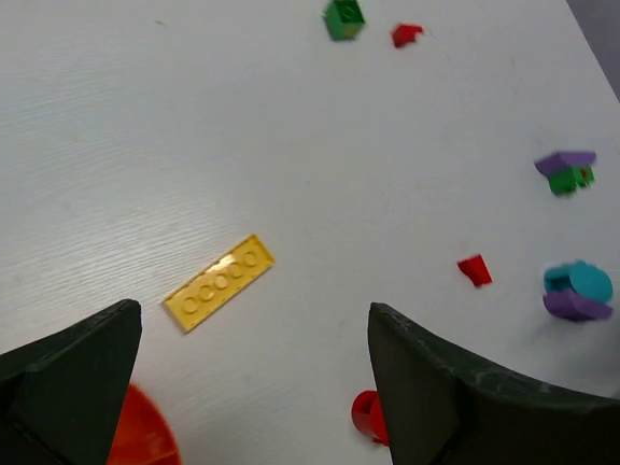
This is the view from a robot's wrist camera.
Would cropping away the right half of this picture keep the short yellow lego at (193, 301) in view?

yes

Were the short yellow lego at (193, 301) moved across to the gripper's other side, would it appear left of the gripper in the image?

no

